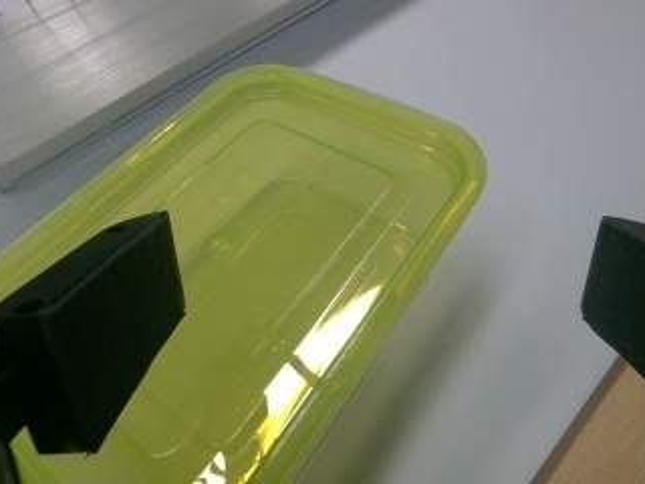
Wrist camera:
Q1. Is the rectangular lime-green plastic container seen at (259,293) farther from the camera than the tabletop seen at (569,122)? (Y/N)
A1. N

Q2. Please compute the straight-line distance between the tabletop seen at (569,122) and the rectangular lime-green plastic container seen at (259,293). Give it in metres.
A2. around 0.169 m

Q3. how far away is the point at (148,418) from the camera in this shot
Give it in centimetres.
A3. around 15.3 cm

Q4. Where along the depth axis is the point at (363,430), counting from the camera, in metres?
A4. around 0.141 m

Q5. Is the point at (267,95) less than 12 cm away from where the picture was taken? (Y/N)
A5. N

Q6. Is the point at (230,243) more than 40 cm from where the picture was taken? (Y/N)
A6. N

